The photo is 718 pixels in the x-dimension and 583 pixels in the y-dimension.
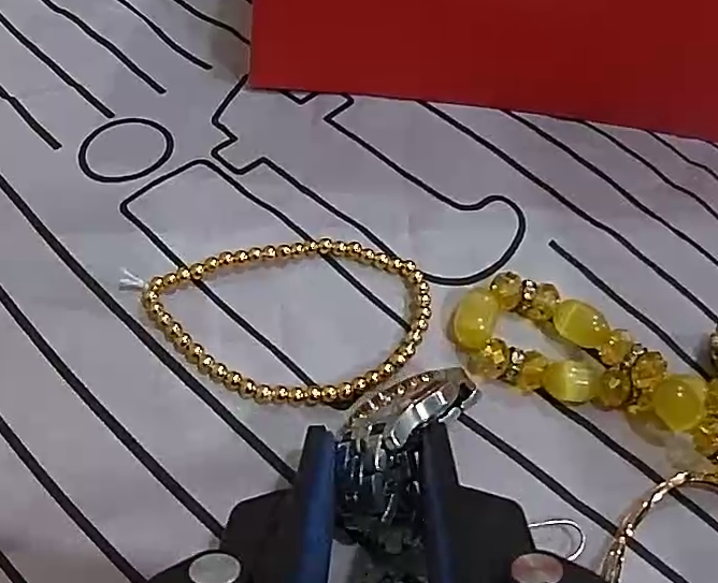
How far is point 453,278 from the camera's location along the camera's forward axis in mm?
162

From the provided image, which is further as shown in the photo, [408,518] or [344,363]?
[344,363]

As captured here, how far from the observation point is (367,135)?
0.186 m

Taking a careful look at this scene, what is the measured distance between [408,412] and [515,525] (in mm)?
38

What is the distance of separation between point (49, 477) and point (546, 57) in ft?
0.561

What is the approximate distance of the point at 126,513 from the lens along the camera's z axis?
0.119 metres

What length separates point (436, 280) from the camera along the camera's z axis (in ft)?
0.528

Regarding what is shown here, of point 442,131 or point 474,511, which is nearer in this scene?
point 474,511

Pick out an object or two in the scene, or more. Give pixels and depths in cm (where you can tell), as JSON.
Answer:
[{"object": "gold bead bracelet", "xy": [289, 320]}, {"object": "thin gold bangle", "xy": [697, 521]}, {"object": "silver watch", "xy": [405, 422], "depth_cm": 12.4}]

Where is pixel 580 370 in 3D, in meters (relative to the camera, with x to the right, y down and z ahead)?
(0.051, 0.019, 0.147)

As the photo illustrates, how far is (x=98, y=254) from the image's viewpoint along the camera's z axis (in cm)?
14.9

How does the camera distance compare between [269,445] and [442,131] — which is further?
[442,131]

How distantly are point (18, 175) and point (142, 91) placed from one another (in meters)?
0.046

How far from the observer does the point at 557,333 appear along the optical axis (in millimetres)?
158

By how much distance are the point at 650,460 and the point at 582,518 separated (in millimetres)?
24

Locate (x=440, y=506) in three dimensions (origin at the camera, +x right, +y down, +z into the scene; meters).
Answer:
(0.012, 0.033, 0.096)

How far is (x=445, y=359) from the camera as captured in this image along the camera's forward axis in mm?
150

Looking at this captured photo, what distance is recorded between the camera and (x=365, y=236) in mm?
165
